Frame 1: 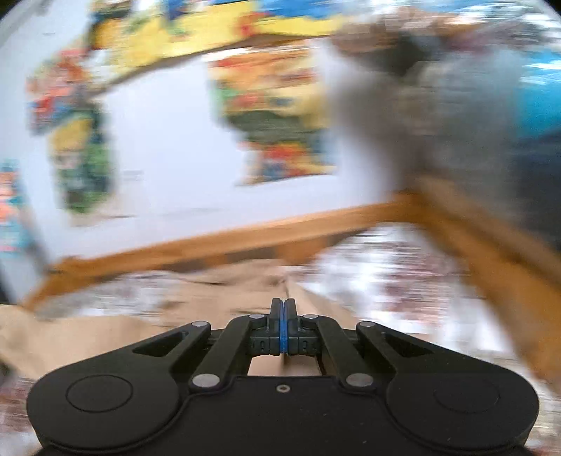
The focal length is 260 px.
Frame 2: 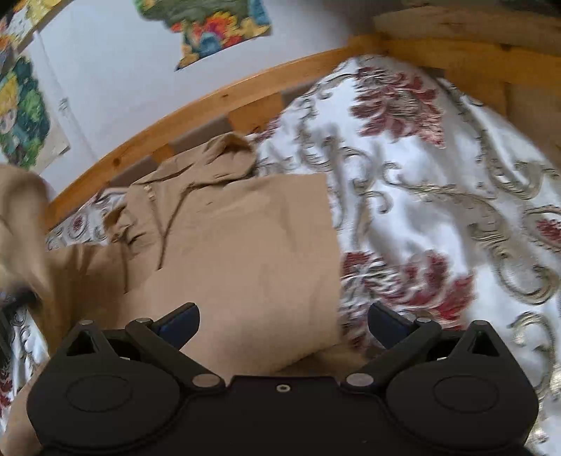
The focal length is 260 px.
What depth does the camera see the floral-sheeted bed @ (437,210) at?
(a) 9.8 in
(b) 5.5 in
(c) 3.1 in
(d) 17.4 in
(a) 9.8 in
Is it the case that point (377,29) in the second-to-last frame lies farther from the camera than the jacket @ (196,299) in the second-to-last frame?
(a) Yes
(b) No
(b) No
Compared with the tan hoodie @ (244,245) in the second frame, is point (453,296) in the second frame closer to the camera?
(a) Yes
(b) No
(a) Yes
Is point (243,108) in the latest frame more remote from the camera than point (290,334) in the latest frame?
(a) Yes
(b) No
(a) Yes
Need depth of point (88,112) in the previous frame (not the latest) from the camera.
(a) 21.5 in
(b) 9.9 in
(a) 21.5 in
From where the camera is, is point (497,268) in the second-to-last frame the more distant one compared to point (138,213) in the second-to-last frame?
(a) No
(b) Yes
(a) No
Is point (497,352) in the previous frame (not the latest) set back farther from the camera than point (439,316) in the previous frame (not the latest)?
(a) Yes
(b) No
(b) No
